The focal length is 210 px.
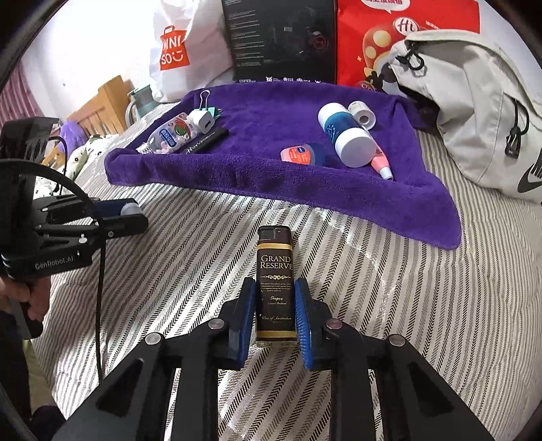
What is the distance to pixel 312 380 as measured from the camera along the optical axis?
0.305ft

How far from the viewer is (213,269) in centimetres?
14.0

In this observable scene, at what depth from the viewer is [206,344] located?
0.214 ft

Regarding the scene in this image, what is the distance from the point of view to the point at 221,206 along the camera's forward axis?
172mm

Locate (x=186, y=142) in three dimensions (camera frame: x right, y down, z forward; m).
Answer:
(-0.112, -0.112, 0.230)

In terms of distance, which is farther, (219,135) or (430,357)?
(219,135)

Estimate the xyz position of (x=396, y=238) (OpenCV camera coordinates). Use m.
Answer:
(0.090, 0.005, 0.136)

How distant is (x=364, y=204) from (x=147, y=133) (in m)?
0.283

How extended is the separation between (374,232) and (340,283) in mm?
47

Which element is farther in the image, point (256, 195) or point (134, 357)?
point (256, 195)

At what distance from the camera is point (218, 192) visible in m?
0.181

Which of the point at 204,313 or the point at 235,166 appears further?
the point at 235,166

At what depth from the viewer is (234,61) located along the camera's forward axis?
1.033 ft

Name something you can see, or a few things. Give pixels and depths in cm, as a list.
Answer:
- purple towel (278, 183): 14.9 cm
- lighter (275, 285): 11.7 cm
- bed (203, 258): 14.6 cm

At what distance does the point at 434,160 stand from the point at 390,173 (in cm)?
10.0

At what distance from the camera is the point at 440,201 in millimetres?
111

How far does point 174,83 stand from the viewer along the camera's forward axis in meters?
0.328
